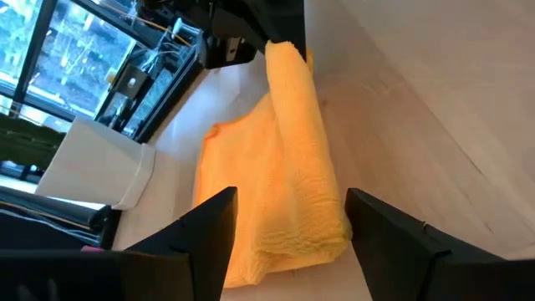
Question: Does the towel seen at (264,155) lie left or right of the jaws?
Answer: Left, no doubt.

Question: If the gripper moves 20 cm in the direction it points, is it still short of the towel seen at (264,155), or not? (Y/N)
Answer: N

